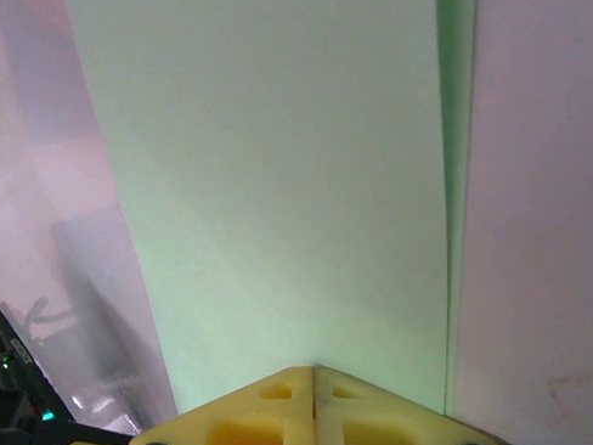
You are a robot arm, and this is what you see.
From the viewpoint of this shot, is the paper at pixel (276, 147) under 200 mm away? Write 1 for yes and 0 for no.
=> 1
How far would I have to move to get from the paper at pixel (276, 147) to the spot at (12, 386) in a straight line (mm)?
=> The Euclidean distance from the paper at pixel (276, 147) to the spot at (12, 386) measures 448 mm.
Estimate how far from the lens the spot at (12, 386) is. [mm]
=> The spot at (12, 386) is at a depth of 421 mm.
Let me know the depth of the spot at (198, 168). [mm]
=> Measured from the camera, the spot at (198, 168) is 99 mm away.
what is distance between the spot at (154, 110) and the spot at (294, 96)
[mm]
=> Between the spot at (154, 110) and the spot at (294, 96), the distance is 46 mm.
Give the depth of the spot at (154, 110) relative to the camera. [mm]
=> The depth of the spot at (154, 110) is 105 mm.
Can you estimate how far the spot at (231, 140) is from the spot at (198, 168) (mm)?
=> Going straight from the spot at (198, 168) to the spot at (231, 140) covers 15 mm.
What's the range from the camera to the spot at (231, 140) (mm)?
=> The z-distance from the camera to the spot at (231, 140) is 87 mm.
